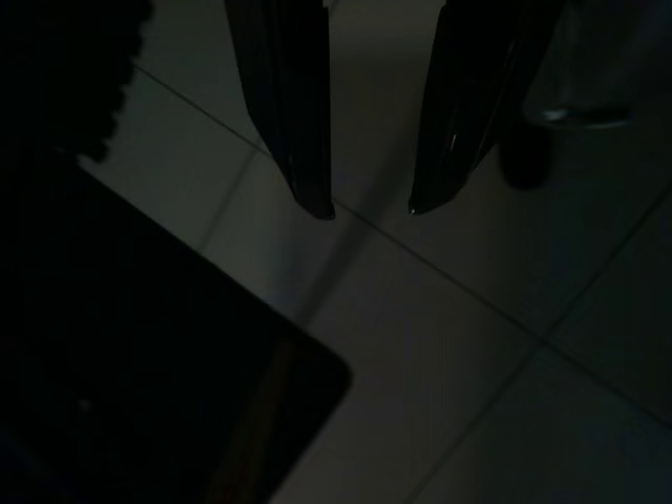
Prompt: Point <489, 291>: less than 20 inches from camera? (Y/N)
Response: N.

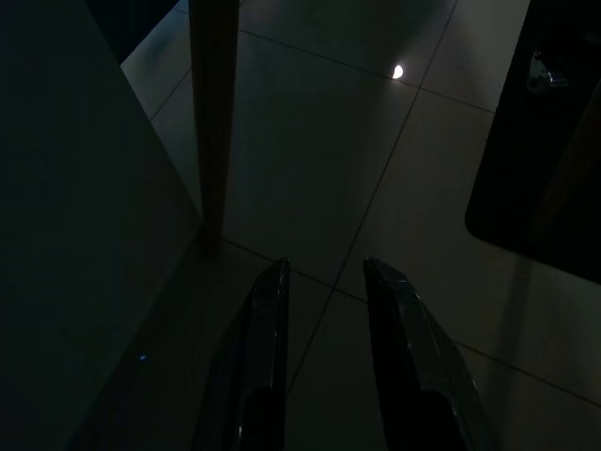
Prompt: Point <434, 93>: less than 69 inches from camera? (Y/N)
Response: Y.

